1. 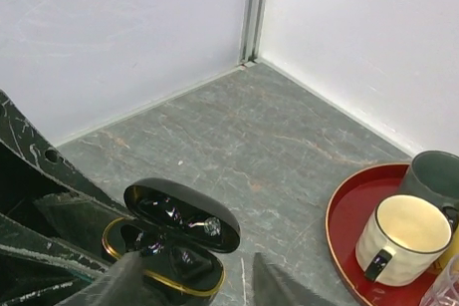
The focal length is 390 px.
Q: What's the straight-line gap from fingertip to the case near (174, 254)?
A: 1.3 cm
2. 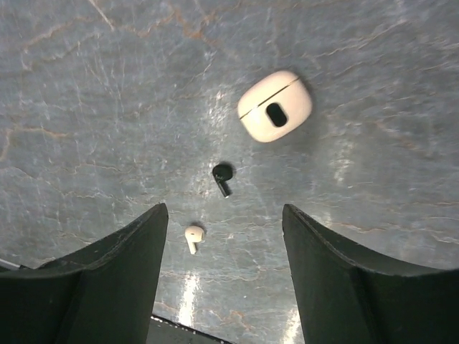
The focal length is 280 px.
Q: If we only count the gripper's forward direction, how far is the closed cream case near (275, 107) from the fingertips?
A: 9.0 cm
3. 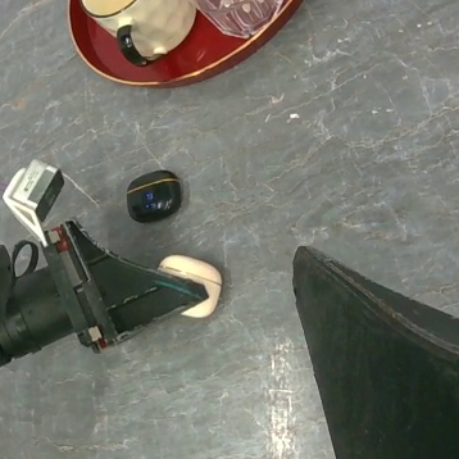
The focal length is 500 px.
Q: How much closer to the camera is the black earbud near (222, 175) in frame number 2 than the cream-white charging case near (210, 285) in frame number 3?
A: 15.4 cm
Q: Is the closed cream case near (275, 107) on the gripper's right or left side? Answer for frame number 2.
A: Right
